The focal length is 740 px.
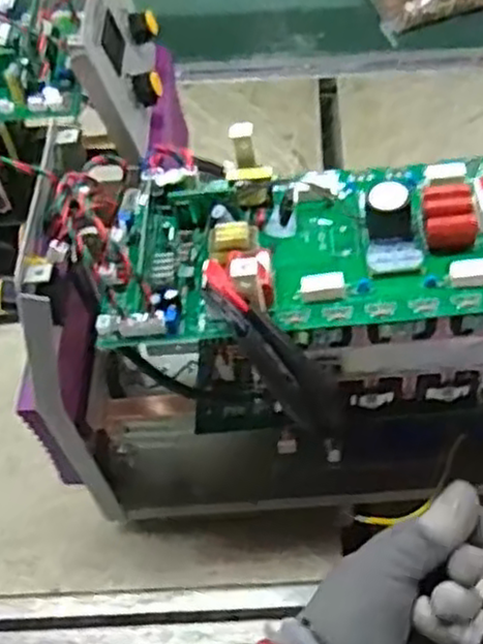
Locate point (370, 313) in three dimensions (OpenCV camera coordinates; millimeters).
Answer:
(69, -4, 390)

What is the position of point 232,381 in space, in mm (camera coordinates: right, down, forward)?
(-5, 40, 485)

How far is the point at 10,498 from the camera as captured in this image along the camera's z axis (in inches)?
22.67

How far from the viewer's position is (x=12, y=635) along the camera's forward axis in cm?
49.8

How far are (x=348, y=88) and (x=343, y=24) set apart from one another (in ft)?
0.448

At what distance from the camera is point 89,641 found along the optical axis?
0.484m

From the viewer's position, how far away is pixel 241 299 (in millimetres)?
371

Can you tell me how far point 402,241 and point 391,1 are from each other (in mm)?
616

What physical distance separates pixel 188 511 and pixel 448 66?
23.40 inches

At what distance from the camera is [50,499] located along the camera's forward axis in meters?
0.565

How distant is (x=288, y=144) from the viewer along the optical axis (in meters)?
0.793

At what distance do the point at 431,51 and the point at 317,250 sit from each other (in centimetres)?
56.5

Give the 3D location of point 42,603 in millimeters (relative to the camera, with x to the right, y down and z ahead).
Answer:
(-136, 195, 511)

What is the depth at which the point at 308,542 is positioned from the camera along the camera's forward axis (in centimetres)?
51.7

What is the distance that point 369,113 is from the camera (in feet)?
2.662

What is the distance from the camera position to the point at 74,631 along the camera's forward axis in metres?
0.492

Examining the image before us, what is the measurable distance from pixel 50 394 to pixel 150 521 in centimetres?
15.9

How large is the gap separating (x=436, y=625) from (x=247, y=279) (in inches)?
7.76
